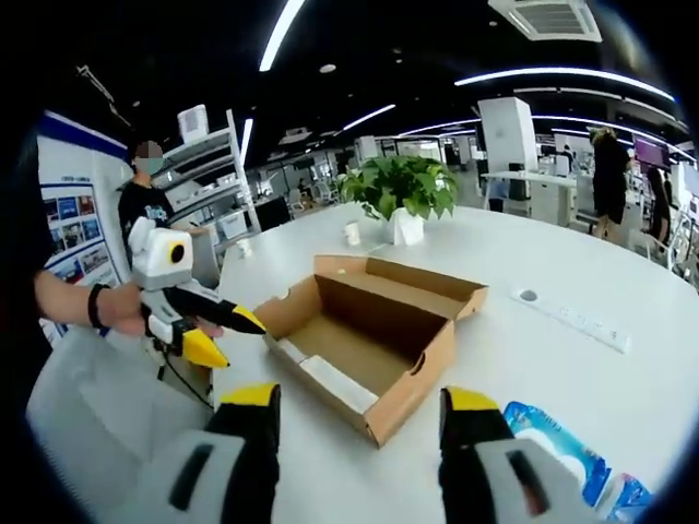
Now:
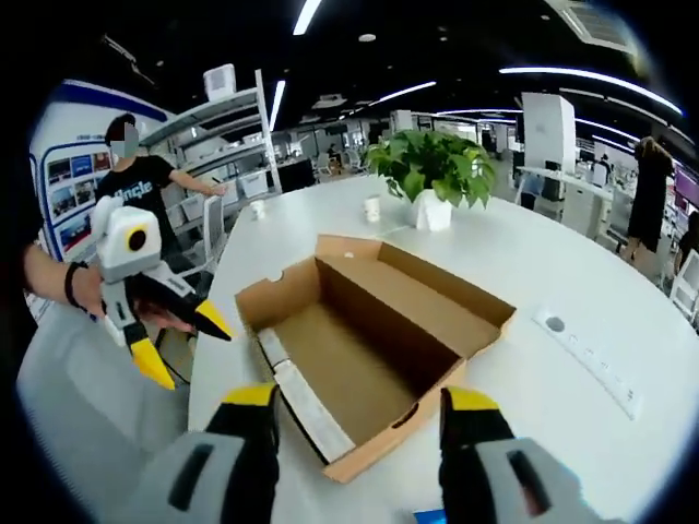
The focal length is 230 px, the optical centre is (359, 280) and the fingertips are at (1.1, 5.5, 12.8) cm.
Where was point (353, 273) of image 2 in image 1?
[350, 281]
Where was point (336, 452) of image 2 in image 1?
[366, 405]
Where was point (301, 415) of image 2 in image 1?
[331, 387]
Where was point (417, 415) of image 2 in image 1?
[426, 365]
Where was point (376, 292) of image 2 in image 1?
[374, 290]
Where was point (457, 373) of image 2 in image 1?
[447, 332]
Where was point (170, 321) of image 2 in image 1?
[202, 328]
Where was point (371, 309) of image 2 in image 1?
[373, 305]
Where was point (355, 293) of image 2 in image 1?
[355, 296]
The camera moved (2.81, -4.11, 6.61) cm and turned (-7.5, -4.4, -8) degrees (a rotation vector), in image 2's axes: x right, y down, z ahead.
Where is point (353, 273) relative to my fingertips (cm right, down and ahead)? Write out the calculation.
In image 1: (350, 281)
Lens distortion: small
Corrected for the turn = (350, 281) rotated by (7.5, 4.4, 8) degrees = (370, 251)
Parallax in y = 251 - 273 = -22 px
Pixels from centre = 251 - 280 = -29 px
Depth = (focal length × move down - pixels from centre × move ahead) / parallax = (230 × (-4.11) - (-29) × 6.61) / (-22) = (-945.3 - (-191.69)) / (-22) = -753.61 / (-22) = 34.3 cm
Right of the camera = (x - centre x) × depth / focal length = (353 - 359) × 34.3 / 230 = -0.9 cm
Down from the camera = (y - centre y) × depth / focal length = (273 - 280) × 34.3 / 230 = -1.0 cm
Offset = (right, down, depth) - fingertips = (-0.9, -1.0, 34.3) - (1.1, 5.5, 12.8) = (-2.0, -6.5, 21.5) cm
Between the fingers? no
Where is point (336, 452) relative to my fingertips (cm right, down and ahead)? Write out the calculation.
In image 1: (366, 405)
Lens distortion: too large to triangulate
Depth by eye ≈ 14.9 cm
Right of the camera ≈ -1.9 cm
Down from the camera ≈ 14.0 cm
Offset = (right, down, depth) - fingertips = (-1.9, 14.0, 14.9) - (1.1, 5.5, 12.8) = (-3.0, 8.5, 2.1) cm
Between the fingers? no
